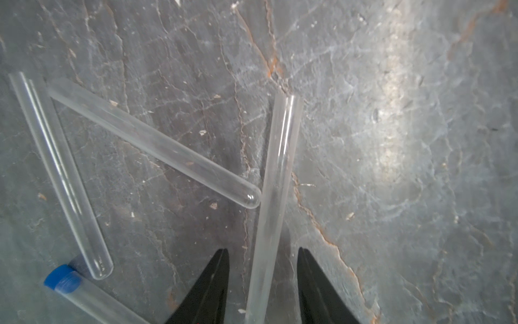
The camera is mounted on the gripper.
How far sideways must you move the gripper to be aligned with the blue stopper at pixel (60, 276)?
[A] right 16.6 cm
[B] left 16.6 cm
[B] left 16.6 cm
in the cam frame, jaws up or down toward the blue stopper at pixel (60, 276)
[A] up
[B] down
[B] down
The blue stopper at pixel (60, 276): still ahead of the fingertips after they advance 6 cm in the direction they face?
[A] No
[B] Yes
[A] No
